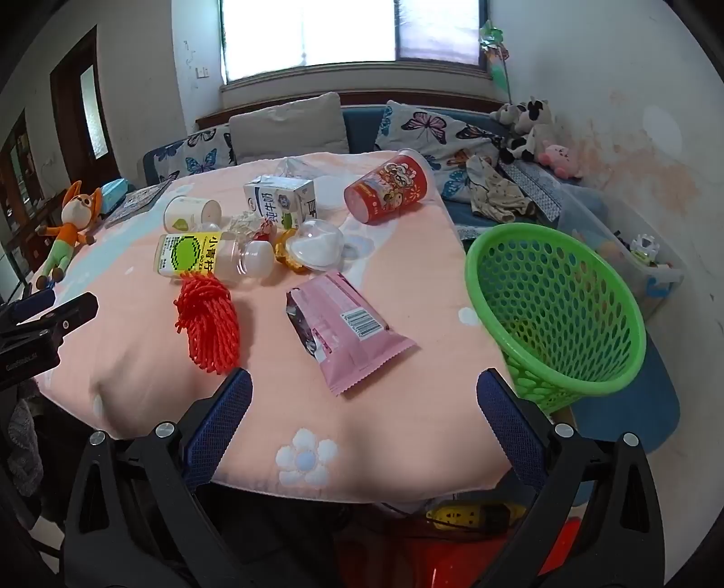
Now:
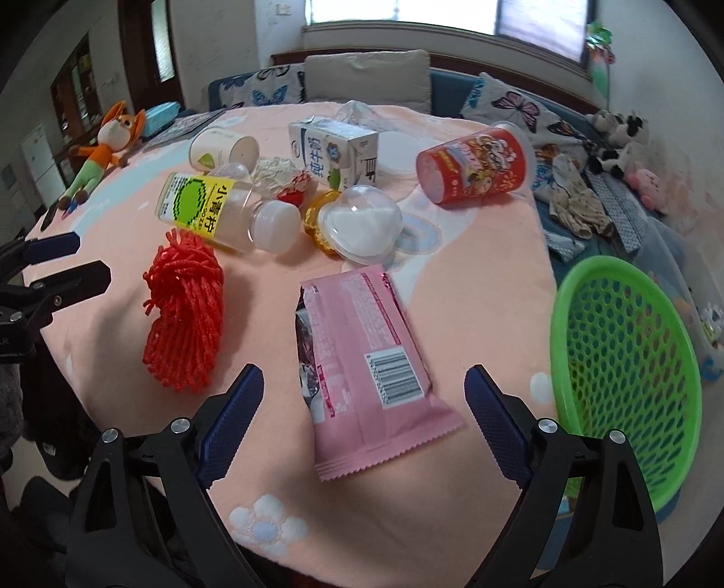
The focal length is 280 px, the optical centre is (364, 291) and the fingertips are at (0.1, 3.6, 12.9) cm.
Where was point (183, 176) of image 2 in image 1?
[174, 235]
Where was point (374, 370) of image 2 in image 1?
[348, 321]
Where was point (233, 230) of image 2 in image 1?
[228, 267]
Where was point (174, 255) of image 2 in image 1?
[197, 284]
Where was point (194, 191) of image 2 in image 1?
[188, 245]
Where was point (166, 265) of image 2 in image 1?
[192, 292]
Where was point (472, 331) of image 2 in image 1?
[409, 294]
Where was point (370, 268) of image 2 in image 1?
[330, 272]
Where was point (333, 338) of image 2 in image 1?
[318, 312]
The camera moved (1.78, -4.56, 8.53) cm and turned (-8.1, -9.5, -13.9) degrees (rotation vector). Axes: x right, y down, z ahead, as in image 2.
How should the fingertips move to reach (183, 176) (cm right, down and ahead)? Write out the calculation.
In image 1: (174, 235)
Lens distortion: noticeable, but triangulation still works here
Corrected for the turn = (174, 235) rotated by (8.1, 9.5, 13.9) degrees = (250, 162)
Parallax in x = 250 − 183 = 67 px
Pixels from centre = 250 − 364 = -114 px
Depth = (focal length × move right − pixels from centre × move ahead) ÷ parallax = (280 × 1.78 − (-114) × 8.53) ÷ 67 = (498.4 − (-972.42)) ÷ 67 = 1470.82 ÷ 67 = 22.0 cm
Right of the camera ≈ -18.2 cm
Down from the camera ≈ -11.6 cm
From the fingertips = (right, down, depth) − fingertips = (-18.2, -11.6, 22.0) − (0.1, 3.6, 12.9) = (-18.3, -15.2, 9.1) cm
Would closing now pinch that exact spot? no
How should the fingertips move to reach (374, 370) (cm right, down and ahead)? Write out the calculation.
In image 1: (348, 321)
Lens distortion: small
Corrected for the turn = (348, 321) rotated by (8.1, 9.5, 13.9) degrees = (392, 283)
Parallax in y = 283 − 370 = -87 px
Pixels from centre = 283 − 291 = -8 px
Depth = (focal length × move down − pixels from centre × move ahead) ÷ parallax = (280 × (-4.56) − (-8) × 8.53) ÷ (-87) = (-1276.8 − (-68.24)) ÷ (-87) = -1208.56 ÷ (-87) = 13.9 cm
Right of the camera = (x − centre x) × depth ÷ focal length = (374 − 364) × 13.9 ÷ 280 = 0.5 cm
Down from the camera = (y − centre y) × depth ÷ focal length = (370 − 291) × 13.9 ÷ 280 = 3.9 cm
From the fingertips = (right, down, depth) − fingertips = (0.5, 3.9, 13.9) − (0.1, 3.6, 12.9) = (0.4, 0.3, 1.0) cm
Would closing now pinch that exact spot? maybe
